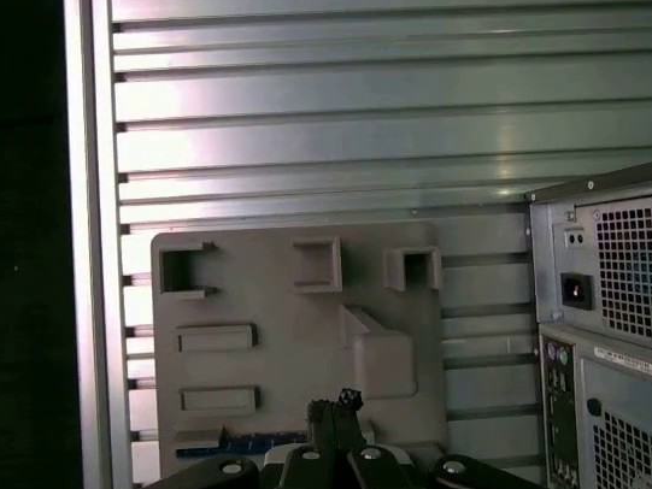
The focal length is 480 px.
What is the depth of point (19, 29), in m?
1.199
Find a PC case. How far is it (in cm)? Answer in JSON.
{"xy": [615, 395], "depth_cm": 27.8}
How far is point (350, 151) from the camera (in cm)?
37.4
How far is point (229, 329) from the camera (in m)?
0.349
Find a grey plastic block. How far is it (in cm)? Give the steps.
Location: (219, 336)
Edges: (177, 339), (253, 337)
Span in pixels = sqrt((253 - 177)^2 + (339 - 337)^2) = 76 px
True span: about 5.6 cm
Distance = focal length * true span / span in pixels = 480 * 5.6 / 76 = 35.4 cm
